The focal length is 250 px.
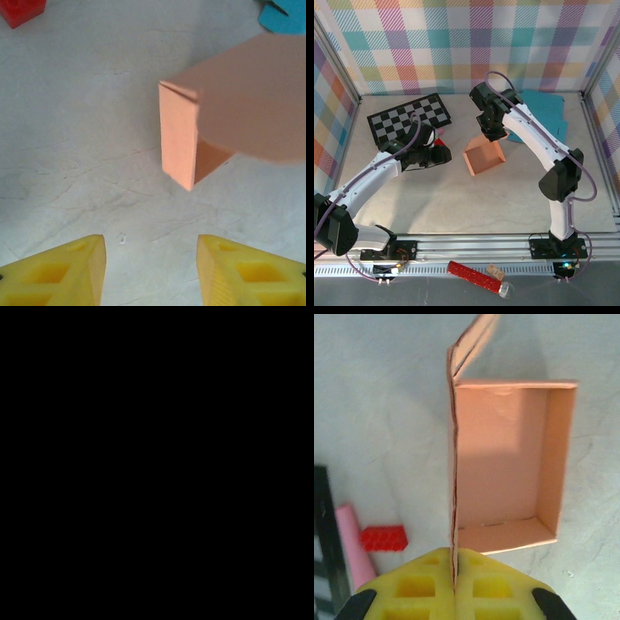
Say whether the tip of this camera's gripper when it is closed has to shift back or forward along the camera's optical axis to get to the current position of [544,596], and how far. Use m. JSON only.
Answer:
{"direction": "back", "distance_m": 0.032}

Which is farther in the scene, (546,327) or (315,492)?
(315,492)

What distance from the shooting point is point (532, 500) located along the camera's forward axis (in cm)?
28.1

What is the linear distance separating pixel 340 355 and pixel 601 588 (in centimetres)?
41.7

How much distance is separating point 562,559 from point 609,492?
0.10m

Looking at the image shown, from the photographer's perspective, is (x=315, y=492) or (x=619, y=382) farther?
(x=315, y=492)

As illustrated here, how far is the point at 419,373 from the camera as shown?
0.897 ft

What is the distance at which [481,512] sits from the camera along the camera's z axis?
275 mm

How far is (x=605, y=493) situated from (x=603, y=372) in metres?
0.12

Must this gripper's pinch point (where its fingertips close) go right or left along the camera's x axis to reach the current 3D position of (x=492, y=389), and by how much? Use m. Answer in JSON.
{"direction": "right", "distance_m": 0.029}

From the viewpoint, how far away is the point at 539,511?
0.28m

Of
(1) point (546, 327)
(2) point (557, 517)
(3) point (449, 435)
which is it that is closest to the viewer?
(1) point (546, 327)

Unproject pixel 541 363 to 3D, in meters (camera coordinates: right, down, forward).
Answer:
(0.070, -0.098, 0.242)

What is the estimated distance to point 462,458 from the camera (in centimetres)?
25.6

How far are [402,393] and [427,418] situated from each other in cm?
4.0

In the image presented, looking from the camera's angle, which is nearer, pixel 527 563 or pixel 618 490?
pixel 618 490

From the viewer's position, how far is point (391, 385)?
28.5cm

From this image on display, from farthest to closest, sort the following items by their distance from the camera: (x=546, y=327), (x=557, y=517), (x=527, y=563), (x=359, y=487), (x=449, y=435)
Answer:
(x=359, y=487) → (x=527, y=563) → (x=449, y=435) → (x=557, y=517) → (x=546, y=327)

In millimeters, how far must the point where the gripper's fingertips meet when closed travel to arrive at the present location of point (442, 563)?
15

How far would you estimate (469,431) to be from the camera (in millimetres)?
249

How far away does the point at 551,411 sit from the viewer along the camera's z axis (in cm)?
25.1

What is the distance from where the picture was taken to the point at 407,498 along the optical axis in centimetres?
33.3

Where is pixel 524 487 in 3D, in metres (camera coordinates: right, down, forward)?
(0.062, 0.022, 0.275)

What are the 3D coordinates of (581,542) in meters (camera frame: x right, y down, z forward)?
(0.130, 0.086, 0.292)

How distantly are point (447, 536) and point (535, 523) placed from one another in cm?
12.0

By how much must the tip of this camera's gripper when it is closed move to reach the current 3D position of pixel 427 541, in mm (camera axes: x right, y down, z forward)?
(-50, 70, 256)

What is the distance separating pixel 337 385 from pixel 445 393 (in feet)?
0.47
